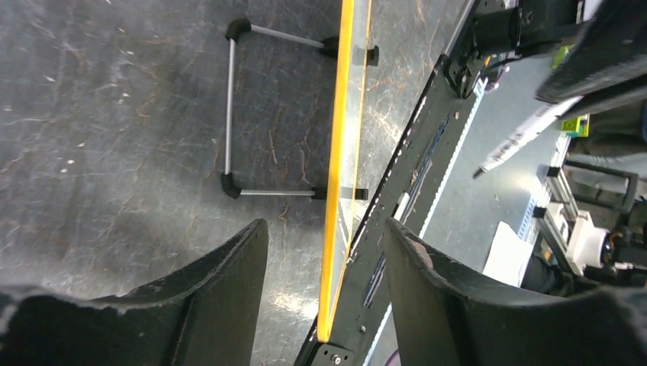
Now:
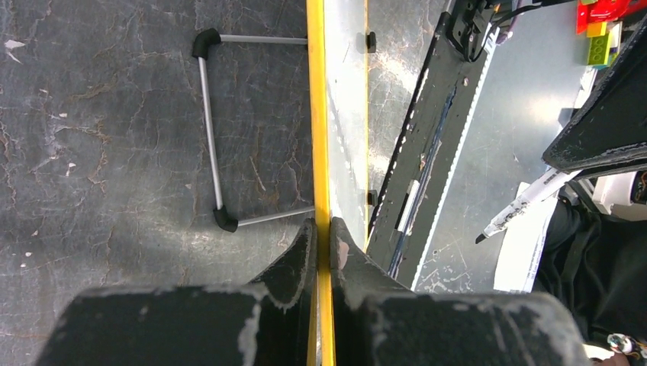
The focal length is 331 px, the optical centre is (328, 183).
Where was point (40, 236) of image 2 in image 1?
[85, 149]
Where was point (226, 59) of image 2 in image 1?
[265, 43]
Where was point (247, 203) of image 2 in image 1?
[259, 171]
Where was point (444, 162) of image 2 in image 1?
[433, 182]
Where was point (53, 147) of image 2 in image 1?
[115, 76]
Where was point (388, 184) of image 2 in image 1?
[382, 189]
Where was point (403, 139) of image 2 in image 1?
[399, 152]
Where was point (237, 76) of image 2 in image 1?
[271, 59]
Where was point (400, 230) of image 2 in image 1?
hidden
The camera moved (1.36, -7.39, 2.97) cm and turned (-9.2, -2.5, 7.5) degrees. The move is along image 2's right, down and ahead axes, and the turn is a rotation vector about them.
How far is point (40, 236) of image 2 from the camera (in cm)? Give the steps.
Same point in image 1: (85, 149)
Lens distortion: small
Without the rotation = (85, 149) rotated by (9.2, 2.5, -7.5) degrees = (96, 127)
Disparity in y = 127 - 236 = -109 px
Pixels from centre = 127 - 183 = -56 px
Depth = (focal length * move down - pixels from centre * move ahead) / disparity = (331 * (-7.39) - (-56) * 2.97) / (-109) = (-2446.09 - (-166.32)) / (-109) = -2279.77 / (-109) = 20.9 cm
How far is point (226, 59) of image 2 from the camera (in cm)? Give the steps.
Same point in image 1: (265, 43)
Lens distortion: small
Without the rotation = (265, 43) rotated by (9.2, 2.5, -7.5) degrees = (253, -13)
Disparity in y = -13 - 59 = -72 px
Pixels from centre = -13 - 183 = -196 px
Depth = (focal length * move down - pixels from centre * move ahead) / disparity = (331 * (-7.39) - (-196) * 2.97) / (-72) = (-2446.09 - (-582.12)) / (-72) = -1863.97 / (-72) = 25.9 cm
